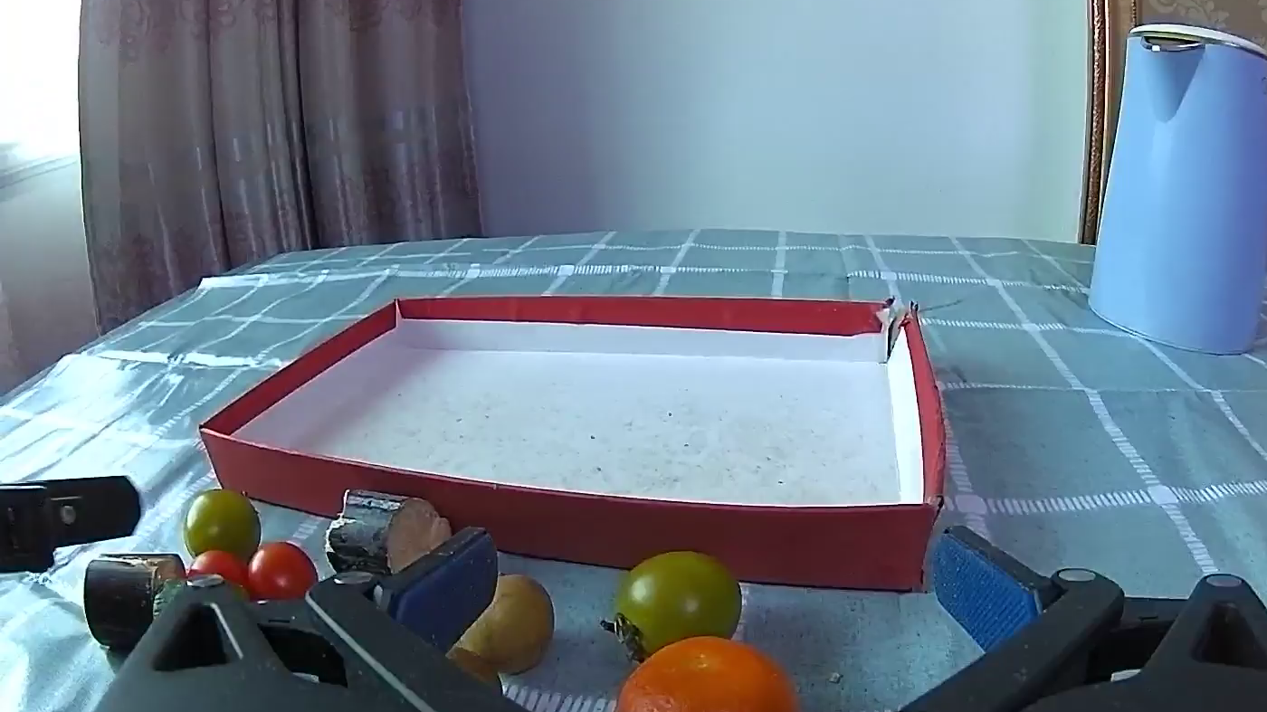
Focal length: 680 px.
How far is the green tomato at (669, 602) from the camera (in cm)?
19.3
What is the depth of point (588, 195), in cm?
131.6
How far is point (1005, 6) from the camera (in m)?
0.901
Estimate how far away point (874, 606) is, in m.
0.204
